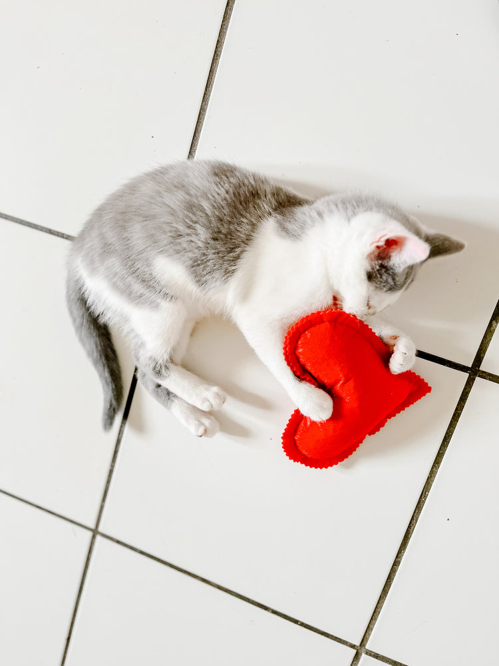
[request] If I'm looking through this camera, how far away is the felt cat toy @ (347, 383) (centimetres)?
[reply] 59.4 cm.
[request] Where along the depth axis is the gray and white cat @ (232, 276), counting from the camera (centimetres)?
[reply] 58.9 cm.
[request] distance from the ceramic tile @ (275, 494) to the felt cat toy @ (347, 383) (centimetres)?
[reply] 15.9 cm.
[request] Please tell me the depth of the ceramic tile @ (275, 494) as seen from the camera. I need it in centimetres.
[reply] 67.4 cm.
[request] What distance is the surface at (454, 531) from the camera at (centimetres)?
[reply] 65.2 cm.
